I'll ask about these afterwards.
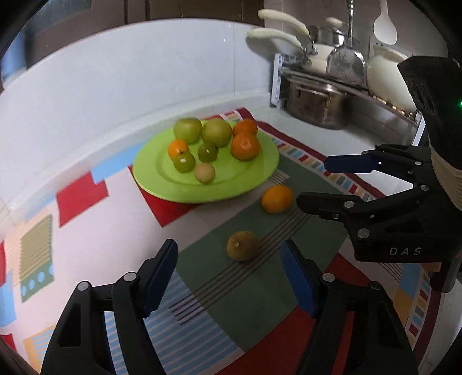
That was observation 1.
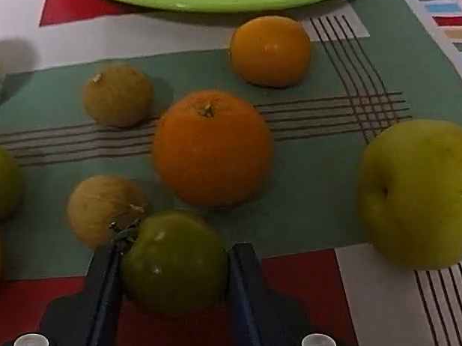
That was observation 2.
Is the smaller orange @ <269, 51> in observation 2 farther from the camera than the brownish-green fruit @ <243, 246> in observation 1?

yes

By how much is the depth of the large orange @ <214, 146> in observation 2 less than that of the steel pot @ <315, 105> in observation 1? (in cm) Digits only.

20.3

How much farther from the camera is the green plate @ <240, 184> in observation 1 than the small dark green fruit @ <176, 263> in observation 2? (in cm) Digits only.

10.1

